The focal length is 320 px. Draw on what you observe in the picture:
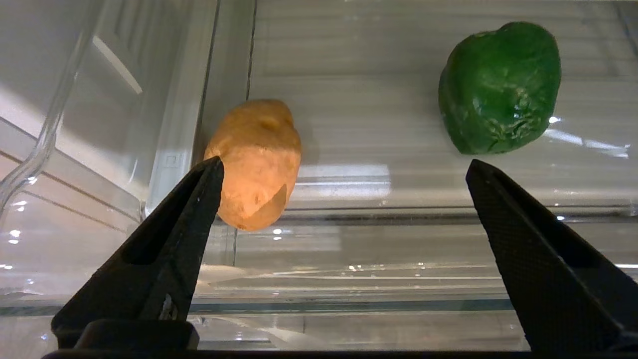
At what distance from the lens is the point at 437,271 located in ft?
0.898

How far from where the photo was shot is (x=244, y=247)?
0.286m

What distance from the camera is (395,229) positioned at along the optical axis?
0.296 m

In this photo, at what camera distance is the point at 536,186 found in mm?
269

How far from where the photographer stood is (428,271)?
27.4 cm

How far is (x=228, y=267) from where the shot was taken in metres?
0.281

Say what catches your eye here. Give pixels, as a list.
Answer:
- fridge drawer [319, 289]

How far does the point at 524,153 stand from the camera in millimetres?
275
